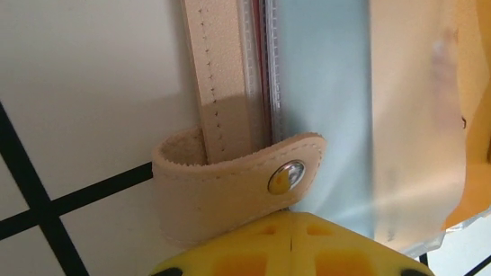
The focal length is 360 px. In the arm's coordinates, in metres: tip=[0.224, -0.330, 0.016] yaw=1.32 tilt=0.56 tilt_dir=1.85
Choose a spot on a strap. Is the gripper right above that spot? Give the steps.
Strap: at (207, 199)
Going straight down, the gripper lands at: (278, 217)
Offset right in the image ~ -0.023 m
Offset up in the image ~ 0.018 m
Image right, in the arm's axes = (cos(yaw), sin(yaw)) = (cos(1.32), sin(1.32)) = (0.248, 0.969)
Image up, in the arm's axes = (-sin(yaw), cos(yaw)) = (-0.969, 0.248)
Move = offset right * image right + offset up * image up = -0.023 * (0.248, 0.969) + 0.018 * (-0.969, 0.248) = (-0.023, -0.018) m
Target = tip + move = (0.224, -0.330) + (-0.023, -0.018) = (0.201, -0.348) m
Distance to move = sqrt((-0.023)**2 + (-0.018)**2) = 0.029 m
Lined up (within 0.02 m)? 0.029 >= 0.02, so no
